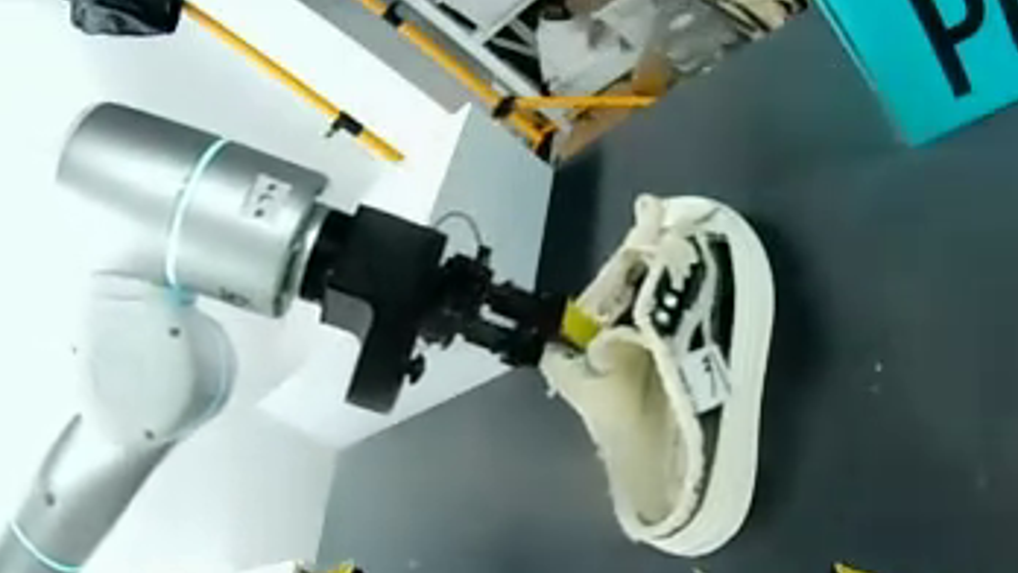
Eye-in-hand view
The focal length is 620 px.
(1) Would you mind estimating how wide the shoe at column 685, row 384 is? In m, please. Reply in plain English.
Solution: Maybe 0.135 m.
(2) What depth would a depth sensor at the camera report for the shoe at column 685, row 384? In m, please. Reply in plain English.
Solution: Maybe 0.336 m.
